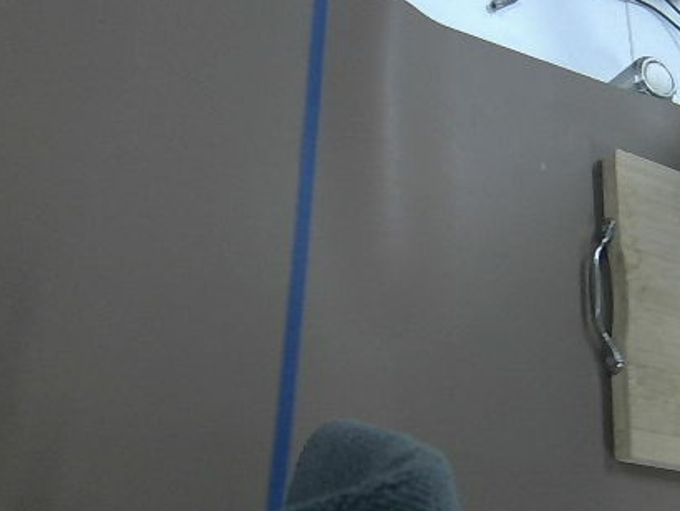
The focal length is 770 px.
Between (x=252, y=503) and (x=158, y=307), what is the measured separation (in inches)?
4.60

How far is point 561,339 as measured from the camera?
0.53 metres

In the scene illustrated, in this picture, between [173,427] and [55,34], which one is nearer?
[173,427]

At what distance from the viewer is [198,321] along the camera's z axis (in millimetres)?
431

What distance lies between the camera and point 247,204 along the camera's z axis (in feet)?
1.54

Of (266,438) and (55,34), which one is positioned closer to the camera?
(266,438)

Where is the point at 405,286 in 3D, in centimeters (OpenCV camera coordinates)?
(4.2, 2.0, 49.5)

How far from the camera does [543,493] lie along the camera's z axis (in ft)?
1.59

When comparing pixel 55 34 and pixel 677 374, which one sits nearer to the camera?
pixel 55 34

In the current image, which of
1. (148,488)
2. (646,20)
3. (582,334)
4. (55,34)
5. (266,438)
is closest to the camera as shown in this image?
(148,488)

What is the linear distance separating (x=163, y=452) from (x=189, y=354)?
5.4 cm

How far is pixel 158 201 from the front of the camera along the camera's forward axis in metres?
0.45

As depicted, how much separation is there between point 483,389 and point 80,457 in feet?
0.81

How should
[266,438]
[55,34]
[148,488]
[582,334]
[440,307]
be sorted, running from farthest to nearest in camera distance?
[582,334] → [440,307] → [55,34] → [266,438] → [148,488]

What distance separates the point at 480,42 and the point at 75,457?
0.41 meters

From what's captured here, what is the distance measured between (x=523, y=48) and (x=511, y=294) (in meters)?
0.34

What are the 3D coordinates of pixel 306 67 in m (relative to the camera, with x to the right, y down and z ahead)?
(-0.023, -0.126, 0.521)

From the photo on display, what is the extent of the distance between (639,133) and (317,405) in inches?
14.83

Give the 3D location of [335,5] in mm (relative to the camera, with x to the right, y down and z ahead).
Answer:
(-3, -176, 549)

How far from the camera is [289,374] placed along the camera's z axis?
1.453ft

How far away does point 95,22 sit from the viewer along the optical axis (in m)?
0.47

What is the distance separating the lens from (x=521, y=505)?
47.5cm

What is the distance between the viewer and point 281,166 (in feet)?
1.60
